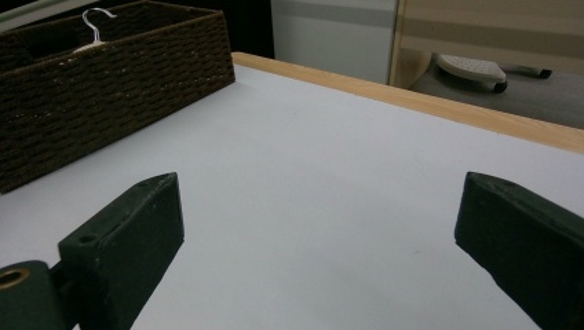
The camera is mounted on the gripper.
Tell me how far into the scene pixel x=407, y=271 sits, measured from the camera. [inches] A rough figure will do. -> 9
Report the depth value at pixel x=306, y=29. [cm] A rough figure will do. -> 159
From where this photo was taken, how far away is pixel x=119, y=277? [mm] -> 62
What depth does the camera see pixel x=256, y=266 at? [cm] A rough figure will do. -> 25
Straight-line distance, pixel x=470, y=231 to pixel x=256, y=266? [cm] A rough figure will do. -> 20
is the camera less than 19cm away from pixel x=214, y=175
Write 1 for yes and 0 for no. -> 0
